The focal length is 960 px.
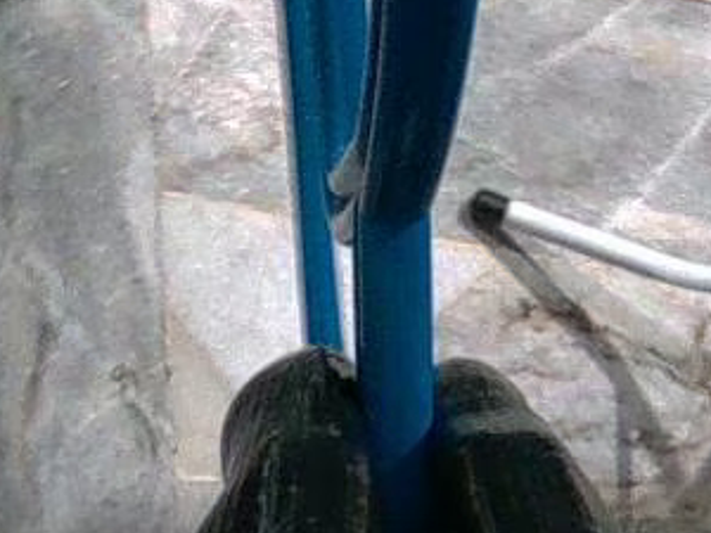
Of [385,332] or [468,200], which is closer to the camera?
[385,332]

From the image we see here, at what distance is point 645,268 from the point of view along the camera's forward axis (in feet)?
2.638

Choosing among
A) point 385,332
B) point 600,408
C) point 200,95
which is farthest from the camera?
point 600,408

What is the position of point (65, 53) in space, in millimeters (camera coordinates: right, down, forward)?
(-215, -156, 717)

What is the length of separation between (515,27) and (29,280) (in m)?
0.485

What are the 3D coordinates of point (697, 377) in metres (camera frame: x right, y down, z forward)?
(0.323, 0.107, 0.916)

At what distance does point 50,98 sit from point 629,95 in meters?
0.531

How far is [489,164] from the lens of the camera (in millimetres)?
857

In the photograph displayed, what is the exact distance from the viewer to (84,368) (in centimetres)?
68.3

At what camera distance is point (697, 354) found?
0.921 meters

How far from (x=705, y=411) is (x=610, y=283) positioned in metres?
0.157

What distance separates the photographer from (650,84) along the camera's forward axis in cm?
94.9

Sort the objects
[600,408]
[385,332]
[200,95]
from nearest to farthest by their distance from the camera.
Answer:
[385,332]
[200,95]
[600,408]

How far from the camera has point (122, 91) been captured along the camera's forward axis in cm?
73.0

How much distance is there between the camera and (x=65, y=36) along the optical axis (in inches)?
28.31

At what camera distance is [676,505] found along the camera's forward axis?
87.9 centimetres

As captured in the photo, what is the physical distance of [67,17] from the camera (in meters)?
0.722

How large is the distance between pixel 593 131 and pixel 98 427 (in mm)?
523

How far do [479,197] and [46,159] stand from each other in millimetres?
355

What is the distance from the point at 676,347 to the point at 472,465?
88.9 cm

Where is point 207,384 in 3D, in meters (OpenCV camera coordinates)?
(-0.113, 0.091, 0.718)

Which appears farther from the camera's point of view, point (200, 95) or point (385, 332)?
point (200, 95)

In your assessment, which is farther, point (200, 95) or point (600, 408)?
point (600, 408)
